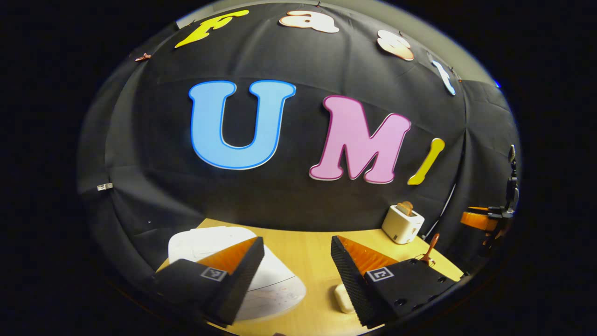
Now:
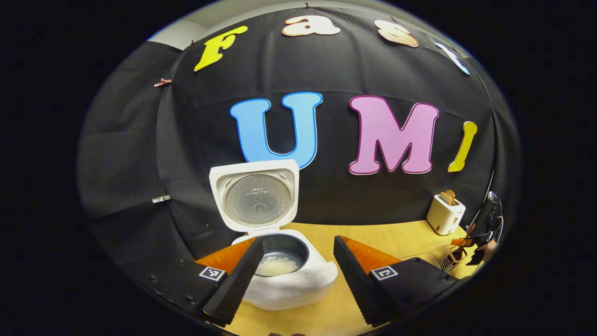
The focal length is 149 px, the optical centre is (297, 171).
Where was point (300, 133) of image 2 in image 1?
[261, 126]
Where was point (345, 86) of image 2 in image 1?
[323, 83]
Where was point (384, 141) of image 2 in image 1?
[351, 147]
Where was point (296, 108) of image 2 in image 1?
[263, 97]
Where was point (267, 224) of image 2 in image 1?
[214, 225]
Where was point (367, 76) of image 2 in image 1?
[348, 77]
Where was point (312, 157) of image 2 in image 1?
[271, 154]
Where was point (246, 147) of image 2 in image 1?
[197, 134]
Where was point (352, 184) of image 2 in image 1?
[311, 188]
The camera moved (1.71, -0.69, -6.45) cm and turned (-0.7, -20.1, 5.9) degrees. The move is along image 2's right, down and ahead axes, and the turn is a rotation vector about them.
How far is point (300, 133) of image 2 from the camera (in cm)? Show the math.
Same point in image 1: (261, 126)
Lens distortion: too large to triangulate
Depth ≈ 48.0 cm
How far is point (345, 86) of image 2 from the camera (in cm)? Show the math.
Same point in image 1: (323, 83)
Lens distortion: too large to triangulate
Depth ≈ 38.8 cm
